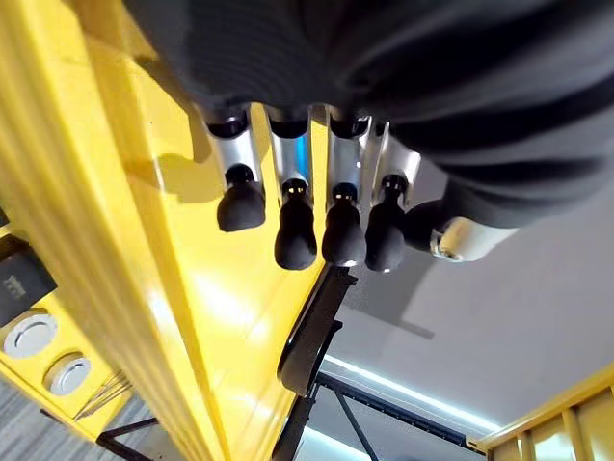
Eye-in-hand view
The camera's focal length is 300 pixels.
Prompt: What's the camera-distance offset of pixel (189, 189) beyond pixel (118, 118) in inches? Digits only.
Response: 1.2

Prompt: Find the depth of pixel (211, 65). Measure in inches. Digits only.
Response: 2.6

Prompt: From where this photo was taken, how far away is pixel (226, 188) in inches? Digits only.
Response: 4.2

Prompt: Less than 7 inches from the camera: is that where pixel (96, 168) is? True or false?
Response: True

Prompt: Is it more than 2 inches from the camera to pixel (142, 295)? True or false?
Response: True

Prompt: How much distance separates the camera from pixel (252, 37) in inches? Digits only.
Response: 2.3

